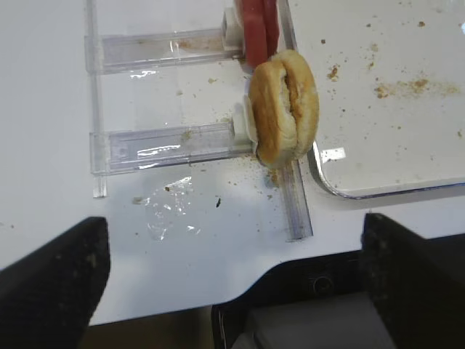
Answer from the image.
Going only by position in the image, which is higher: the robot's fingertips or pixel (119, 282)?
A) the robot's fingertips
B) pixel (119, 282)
A
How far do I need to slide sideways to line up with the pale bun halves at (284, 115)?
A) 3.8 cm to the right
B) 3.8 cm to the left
A
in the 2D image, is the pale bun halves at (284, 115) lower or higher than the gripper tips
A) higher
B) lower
A
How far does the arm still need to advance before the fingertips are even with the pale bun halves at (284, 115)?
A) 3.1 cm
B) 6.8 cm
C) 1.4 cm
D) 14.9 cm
D
